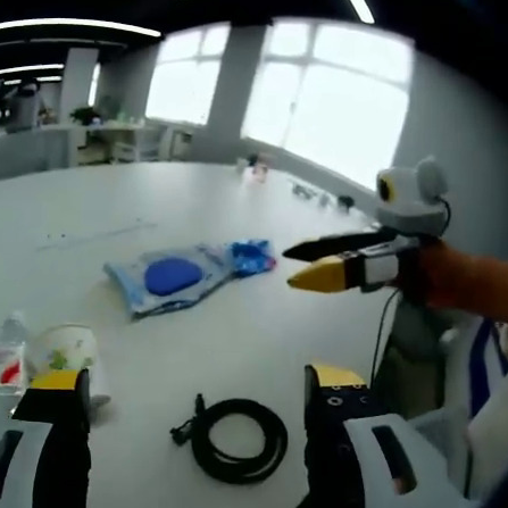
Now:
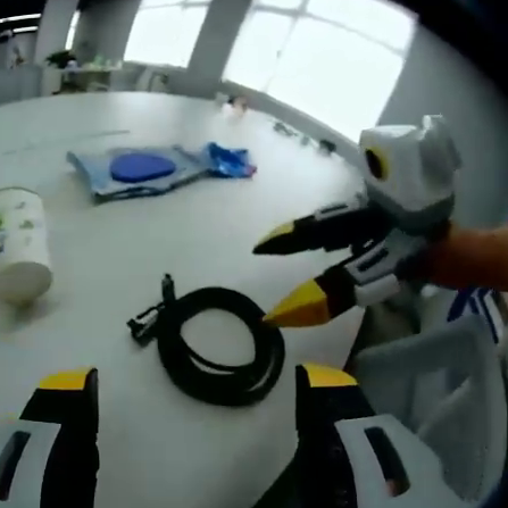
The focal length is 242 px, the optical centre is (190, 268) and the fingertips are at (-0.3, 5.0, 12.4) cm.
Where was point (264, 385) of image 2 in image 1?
[272, 466]
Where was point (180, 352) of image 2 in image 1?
[207, 451]
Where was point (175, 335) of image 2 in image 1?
[204, 440]
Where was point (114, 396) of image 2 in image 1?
[156, 486]
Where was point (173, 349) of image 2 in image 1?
[202, 449]
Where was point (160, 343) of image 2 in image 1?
[193, 443]
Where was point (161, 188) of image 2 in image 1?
[191, 300]
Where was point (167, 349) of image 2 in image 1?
[198, 449]
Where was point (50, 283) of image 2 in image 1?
[107, 402]
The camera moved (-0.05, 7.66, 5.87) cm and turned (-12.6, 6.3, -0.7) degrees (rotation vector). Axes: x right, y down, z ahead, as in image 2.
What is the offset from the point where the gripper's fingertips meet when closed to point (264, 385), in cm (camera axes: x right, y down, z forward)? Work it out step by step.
Same point in image 1: (272, 466)
Lens distortion: too large to triangulate
Depth by eye ≈ 16.7 cm
Right of the camera ≈ 5.8 cm
Down from the camera ≈ 9.2 cm
Offset = (right, down, depth) - fingertips = (5.8, 9.2, 16.7) - (-0.3, 5.0, 12.4) = (6.1, 4.2, 4.3) cm
Is that point where the fingertips would close? no
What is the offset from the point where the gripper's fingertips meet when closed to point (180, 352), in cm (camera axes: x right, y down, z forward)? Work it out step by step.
Same point in image 1: (207, 451)
Lens distortion: too large to triangulate
Depth by eye ≈ 16.9 cm
Right of the camera ≈ -0.7 cm
Down from the camera ≈ 6.2 cm
Offset = (right, down, depth) - fingertips = (-0.7, 6.2, 16.9) - (-0.3, 5.0, 12.4) = (-0.4, 1.2, 4.5) cm
Is that point where the fingertips would close? no
